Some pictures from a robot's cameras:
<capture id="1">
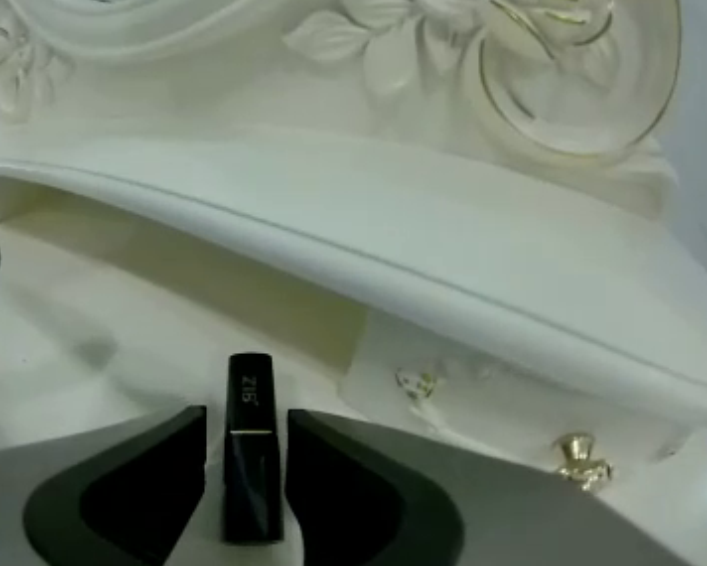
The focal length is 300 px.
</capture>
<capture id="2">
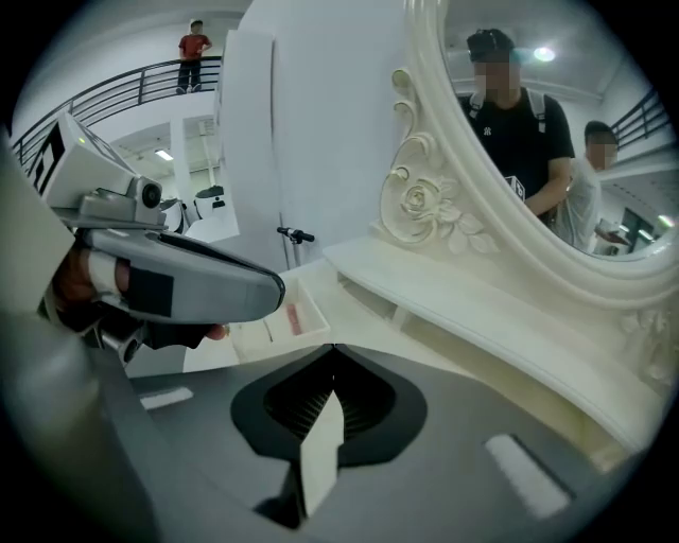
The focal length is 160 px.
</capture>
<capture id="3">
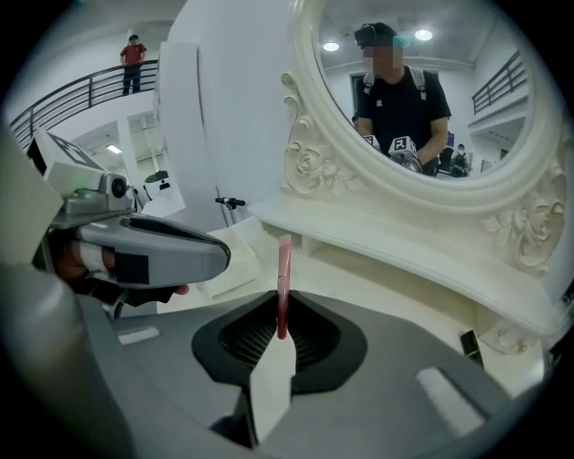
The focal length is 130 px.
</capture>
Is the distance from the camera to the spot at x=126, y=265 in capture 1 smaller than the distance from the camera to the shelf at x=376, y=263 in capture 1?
no
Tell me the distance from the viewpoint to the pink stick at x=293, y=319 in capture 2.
Roughly 26.3 cm from the viewpoint.
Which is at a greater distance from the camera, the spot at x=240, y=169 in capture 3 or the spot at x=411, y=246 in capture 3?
The spot at x=240, y=169 in capture 3, it's more distant.
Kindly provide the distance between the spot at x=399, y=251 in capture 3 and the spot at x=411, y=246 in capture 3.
Somewhere around 3.1 cm.
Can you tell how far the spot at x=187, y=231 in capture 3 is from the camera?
I'd estimate 9.8 cm.
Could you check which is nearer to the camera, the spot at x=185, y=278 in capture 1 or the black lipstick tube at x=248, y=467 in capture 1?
I'd say the black lipstick tube at x=248, y=467 in capture 1.
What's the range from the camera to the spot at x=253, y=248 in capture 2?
84.1 cm or so.
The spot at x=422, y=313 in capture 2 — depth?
Its depth is about 16.0 cm.
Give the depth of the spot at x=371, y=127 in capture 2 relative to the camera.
It's 28.6 cm away.
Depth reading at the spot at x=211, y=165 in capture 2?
It's 303.9 cm away.
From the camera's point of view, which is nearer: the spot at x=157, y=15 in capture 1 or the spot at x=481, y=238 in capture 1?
The spot at x=481, y=238 in capture 1 is nearer.
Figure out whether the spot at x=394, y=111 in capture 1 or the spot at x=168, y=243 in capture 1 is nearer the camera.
The spot at x=394, y=111 in capture 1 is the nearer one.
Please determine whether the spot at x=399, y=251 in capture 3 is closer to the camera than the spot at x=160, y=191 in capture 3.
yes
